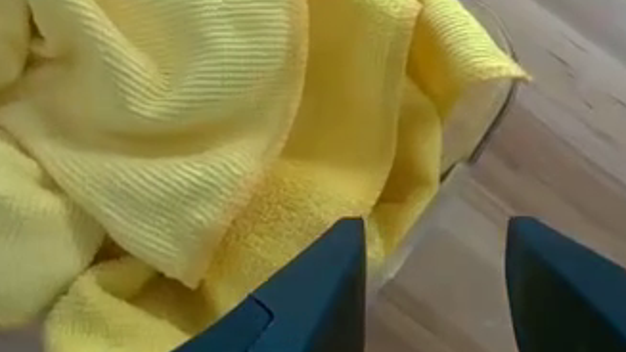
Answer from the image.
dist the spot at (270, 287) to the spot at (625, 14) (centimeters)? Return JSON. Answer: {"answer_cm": 32.5}
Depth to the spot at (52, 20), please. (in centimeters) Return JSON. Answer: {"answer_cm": 18.7}
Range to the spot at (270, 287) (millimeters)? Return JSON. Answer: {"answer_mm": 78}
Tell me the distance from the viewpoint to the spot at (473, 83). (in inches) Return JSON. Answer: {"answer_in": 7.7}
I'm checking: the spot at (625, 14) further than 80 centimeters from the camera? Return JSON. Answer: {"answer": false}
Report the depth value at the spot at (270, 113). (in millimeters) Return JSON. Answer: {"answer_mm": 187}
